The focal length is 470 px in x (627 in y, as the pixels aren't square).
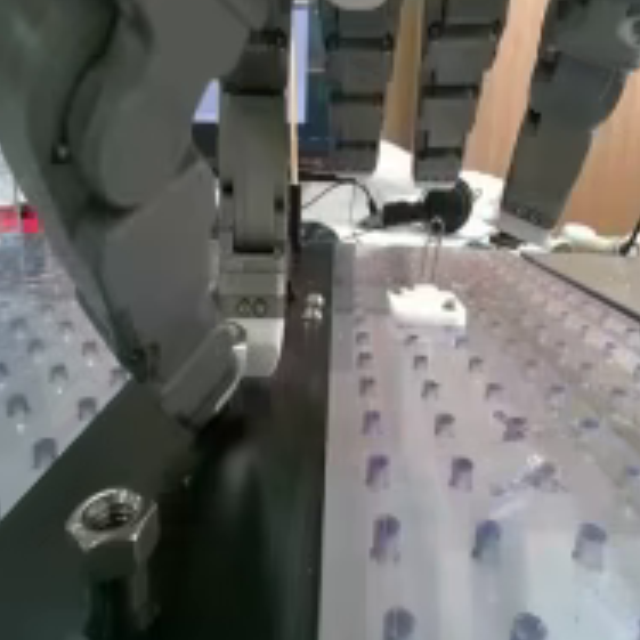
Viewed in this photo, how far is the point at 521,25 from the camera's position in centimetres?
235.4

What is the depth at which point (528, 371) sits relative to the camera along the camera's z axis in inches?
7.67

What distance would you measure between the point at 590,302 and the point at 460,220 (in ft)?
2.436

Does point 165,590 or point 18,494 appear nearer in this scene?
point 165,590

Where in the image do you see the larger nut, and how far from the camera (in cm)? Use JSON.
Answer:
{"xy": [111, 525], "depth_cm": 7.9}

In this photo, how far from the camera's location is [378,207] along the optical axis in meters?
1.148

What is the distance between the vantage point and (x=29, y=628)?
0.253 ft

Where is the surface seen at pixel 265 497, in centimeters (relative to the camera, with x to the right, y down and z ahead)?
(-1.2, 3.1, 10.7)

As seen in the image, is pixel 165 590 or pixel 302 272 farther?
pixel 302 272

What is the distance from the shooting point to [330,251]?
37.4 cm

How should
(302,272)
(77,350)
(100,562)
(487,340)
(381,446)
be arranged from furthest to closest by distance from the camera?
(302,272), (487,340), (77,350), (381,446), (100,562)

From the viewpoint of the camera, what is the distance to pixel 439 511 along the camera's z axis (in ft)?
0.381

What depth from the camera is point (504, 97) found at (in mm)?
2416

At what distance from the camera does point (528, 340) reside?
0.751ft

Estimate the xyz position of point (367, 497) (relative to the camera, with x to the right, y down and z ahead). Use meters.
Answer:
(0.012, 0.035, 0.121)

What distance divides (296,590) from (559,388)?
13.9 centimetres

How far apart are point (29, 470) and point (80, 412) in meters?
0.030

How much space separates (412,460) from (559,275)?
297mm
